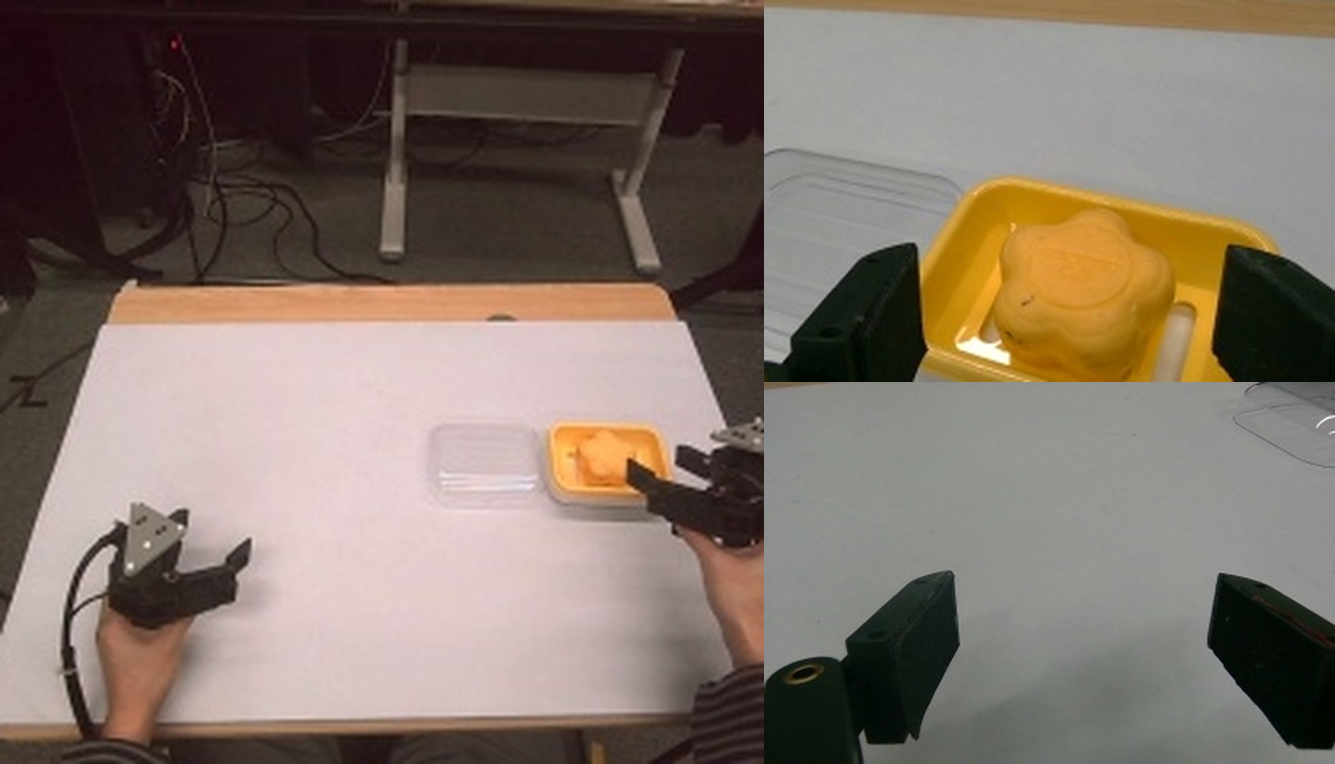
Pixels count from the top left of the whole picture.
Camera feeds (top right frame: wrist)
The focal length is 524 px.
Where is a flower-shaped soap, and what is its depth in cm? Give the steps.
Location: (1083, 289)
Edges: (999, 265), (1162, 316)
Apparent span = sqrt((1162 - 999)**2 + (316 - 265)**2) = 171 px
Actual span ~ 6.0 cm
Depth = focal length * actual span / apparent span = 524 * 6.0 / 171 = 18.4 cm
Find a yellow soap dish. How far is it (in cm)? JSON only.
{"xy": [973, 244], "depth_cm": 22.4}
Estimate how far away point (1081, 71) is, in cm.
33.2
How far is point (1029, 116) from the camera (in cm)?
31.0
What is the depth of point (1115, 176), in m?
0.271
